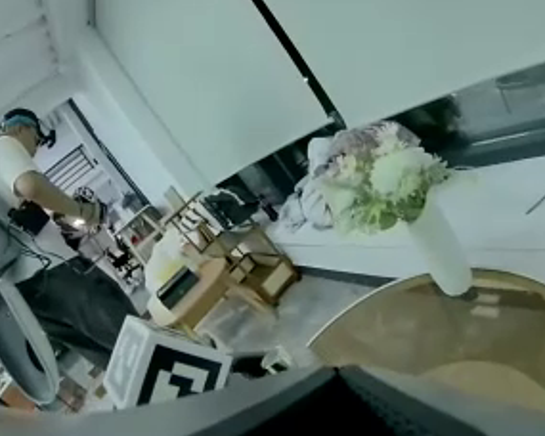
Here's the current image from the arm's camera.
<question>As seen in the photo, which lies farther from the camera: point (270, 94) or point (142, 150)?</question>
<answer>point (142, 150)</answer>
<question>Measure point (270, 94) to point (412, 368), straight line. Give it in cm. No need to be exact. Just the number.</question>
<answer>117</answer>
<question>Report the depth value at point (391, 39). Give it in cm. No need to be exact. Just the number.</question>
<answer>69</answer>
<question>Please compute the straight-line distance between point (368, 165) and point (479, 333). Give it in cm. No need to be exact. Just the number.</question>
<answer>46</answer>
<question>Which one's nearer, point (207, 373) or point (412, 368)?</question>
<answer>point (207, 373)</answer>
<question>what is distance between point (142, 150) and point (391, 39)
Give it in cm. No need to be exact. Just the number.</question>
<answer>260</answer>
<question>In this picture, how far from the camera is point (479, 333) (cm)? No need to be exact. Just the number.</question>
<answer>49</answer>
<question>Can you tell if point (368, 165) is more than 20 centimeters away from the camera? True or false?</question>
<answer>True</answer>
